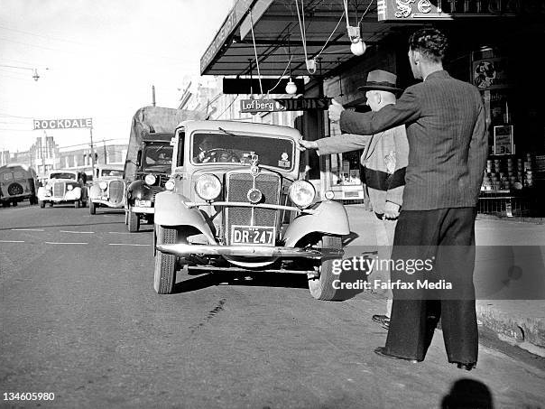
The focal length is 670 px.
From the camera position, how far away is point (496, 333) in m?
5.48

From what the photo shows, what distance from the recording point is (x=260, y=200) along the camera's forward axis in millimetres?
6867

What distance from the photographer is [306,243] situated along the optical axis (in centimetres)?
706

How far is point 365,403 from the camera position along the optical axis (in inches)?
138

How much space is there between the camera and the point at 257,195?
6.84m

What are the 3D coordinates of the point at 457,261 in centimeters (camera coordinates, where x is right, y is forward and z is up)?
(112, 407, -35)

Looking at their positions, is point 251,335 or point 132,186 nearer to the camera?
point 251,335

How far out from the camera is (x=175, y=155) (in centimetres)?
862

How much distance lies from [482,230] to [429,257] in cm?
817

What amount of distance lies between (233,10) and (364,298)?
10870 mm

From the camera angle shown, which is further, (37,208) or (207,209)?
(37,208)

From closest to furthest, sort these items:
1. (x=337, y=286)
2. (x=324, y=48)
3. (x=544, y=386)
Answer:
(x=544, y=386)
(x=337, y=286)
(x=324, y=48)

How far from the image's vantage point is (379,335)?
5243 mm

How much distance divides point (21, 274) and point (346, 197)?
1657 cm

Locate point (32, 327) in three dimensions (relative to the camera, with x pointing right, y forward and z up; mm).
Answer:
(-1905, 5310, -976)

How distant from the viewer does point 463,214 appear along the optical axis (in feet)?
13.2

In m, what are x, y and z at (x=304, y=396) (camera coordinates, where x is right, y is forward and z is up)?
(0.17, 3.58, -1.03)

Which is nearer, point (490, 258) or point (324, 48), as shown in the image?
point (490, 258)

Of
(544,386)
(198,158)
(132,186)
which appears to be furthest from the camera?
(132,186)

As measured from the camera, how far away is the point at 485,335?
5.50m

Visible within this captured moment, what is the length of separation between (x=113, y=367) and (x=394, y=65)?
14752 millimetres

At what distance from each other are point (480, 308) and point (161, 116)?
15554 millimetres

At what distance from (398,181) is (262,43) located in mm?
14123
